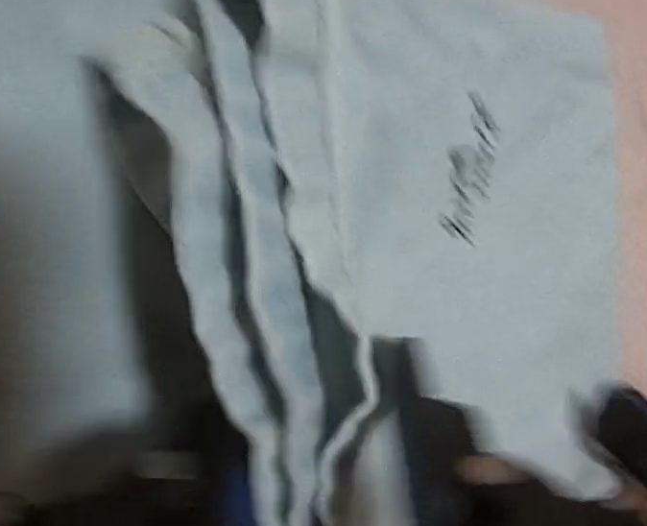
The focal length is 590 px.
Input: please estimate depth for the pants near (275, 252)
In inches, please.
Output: 5.0 inches.
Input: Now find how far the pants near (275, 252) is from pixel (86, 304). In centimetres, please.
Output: 4.3 centimetres.
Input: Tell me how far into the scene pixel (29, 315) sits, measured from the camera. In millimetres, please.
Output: 111 millimetres.
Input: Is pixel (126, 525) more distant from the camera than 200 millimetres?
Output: No.
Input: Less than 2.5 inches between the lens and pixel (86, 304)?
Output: No.
